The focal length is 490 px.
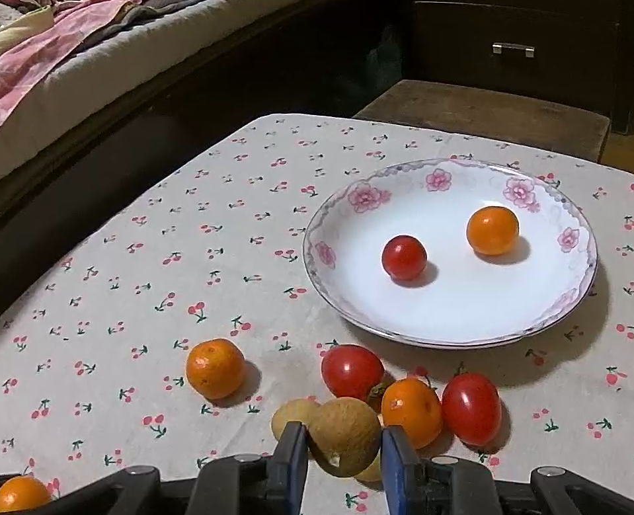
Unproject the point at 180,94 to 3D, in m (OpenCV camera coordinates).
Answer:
(-0.170, -0.206, 0.576)

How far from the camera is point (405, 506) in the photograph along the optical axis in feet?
0.304

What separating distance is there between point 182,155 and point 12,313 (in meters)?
0.298

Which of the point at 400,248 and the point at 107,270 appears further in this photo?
the point at 107,270

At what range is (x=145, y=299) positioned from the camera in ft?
1.170

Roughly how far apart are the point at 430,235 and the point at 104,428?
0.257m

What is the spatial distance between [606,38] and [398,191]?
2.749 feet

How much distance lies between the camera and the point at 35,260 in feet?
1.400

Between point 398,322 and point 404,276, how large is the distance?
3.3 cm

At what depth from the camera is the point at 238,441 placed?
0.254 meters

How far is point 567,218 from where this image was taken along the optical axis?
0.303 metres

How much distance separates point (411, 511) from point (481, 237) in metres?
0.245

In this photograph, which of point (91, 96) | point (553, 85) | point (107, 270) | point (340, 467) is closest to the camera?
point (340, 467)

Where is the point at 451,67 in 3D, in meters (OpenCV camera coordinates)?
(0.309, -0.459, 1.077)

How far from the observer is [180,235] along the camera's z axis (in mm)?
411

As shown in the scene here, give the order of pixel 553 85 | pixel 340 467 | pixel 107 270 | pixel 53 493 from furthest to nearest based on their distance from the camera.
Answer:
pixel 553 85 > pixel 107 270 > pixel 53 493 > pixel 340 467

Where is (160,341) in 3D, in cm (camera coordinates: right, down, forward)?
(-10.7, 5.5, 32.2)

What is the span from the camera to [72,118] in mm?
451

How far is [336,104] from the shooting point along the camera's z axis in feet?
3.068

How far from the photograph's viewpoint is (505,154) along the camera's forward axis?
418 millimetres

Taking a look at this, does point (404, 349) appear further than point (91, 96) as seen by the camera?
No

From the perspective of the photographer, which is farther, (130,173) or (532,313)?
(130,173)

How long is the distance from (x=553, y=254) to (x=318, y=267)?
157 millimetres
